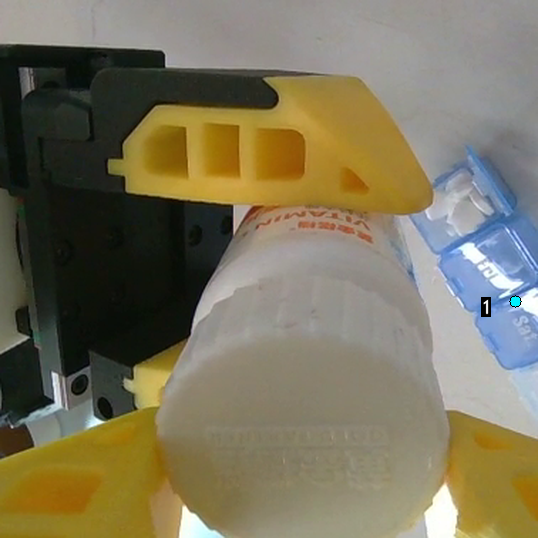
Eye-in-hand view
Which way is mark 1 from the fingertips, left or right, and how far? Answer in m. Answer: 0.085 to the right
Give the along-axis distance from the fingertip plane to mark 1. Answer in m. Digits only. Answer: 0.122
